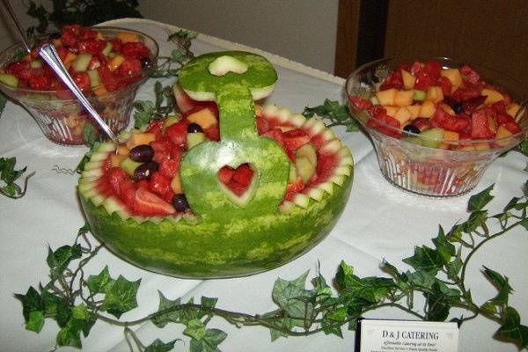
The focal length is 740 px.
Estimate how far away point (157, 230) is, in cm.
89.9
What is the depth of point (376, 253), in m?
1.066
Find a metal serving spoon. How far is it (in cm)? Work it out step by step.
Position in the image: (73, 87)
Endpoints: (42, 45), (117, 145)
Size in pixels = sqrt((117 - 42)^2 + (145 - 45)^2) = 125 px
True size: about 18.3 cm
Depth = focal length * true size / size in pixels = 740 * 18.3 / 125 = 108.3 cm
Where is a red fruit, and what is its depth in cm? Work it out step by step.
Position in the image: (150, 204)
Endpoints: (135, 197), (173, 212)
Size in pixels = sqrt((173 - 135)^2 + (212 - 197)^2) = 41 px
True size: about 5.3 cm
Depth = focal length * true size / size in pixels = 740 * 5.3 / 41 = 95.7 cm
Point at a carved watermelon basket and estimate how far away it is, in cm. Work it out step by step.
Position in the image: (210, 201)
Endpoints: (102, 241), (334, 135)
Size in pixels = sqrt((334 - 102)^2 + (241 - 135)^2) = 255 px
True size: about 31.5 cm
Depth = focal length * true size / size in pixels = 740 * 31.5 / 255 = 91.4 cm
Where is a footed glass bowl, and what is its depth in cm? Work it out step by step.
Position in the image: (430, 150)
Endpoints: (351, 114), (508, 150)
Size in pixels = sqrt((508 - 351)^2 + (150 - 114)^2) = 161 px
True size: about 24.7 cm
Depth = focal length * true size / size in pixels = 740 * 24.7 / 161 = 113.5 cm
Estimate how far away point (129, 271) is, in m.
1.044
